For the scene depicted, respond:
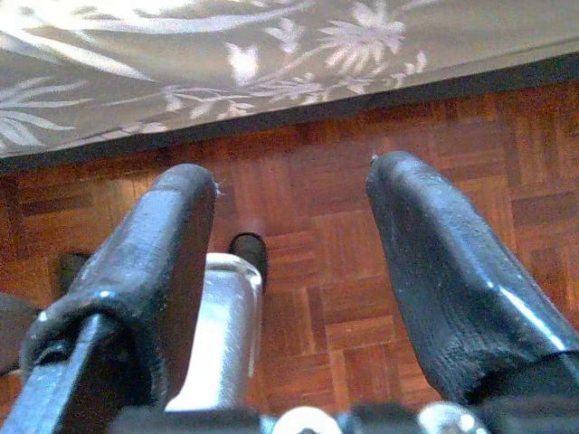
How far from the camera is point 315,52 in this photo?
366 mm

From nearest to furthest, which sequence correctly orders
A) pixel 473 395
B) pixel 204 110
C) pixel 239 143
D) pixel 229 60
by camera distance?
1. pixel 473 395
2. pixel 229 60
3. pixel 204 110
4. pixel 239 143

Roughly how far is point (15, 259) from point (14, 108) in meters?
0.424

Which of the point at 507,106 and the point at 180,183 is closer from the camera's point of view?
the point at 180,183

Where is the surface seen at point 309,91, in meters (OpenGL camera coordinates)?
(0.028, 0.149, -0.440)

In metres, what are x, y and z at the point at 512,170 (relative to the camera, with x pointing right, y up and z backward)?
(0.430, 0.082, -0.681)

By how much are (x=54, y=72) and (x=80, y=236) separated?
0.424 m

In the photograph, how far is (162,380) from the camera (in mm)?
64

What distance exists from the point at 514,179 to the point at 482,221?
2.429 feet

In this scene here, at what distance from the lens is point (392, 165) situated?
8.5cm

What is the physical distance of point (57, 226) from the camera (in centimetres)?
66.9

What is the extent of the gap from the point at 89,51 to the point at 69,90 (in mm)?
73

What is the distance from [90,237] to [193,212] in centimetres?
69.1

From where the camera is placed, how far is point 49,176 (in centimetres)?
66.0

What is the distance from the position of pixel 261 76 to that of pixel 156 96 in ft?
0.376

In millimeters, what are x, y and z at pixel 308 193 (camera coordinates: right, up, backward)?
(38, 38, -670)

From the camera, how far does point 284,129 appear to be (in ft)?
2.157

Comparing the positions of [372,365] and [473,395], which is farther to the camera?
[372,365]

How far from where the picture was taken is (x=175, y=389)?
0.224 ft

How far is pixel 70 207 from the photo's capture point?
2.180ft

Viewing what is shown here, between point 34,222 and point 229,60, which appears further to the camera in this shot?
point 34,222

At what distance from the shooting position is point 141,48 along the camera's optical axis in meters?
0.309

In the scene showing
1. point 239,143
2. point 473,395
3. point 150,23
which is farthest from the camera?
point 239,143
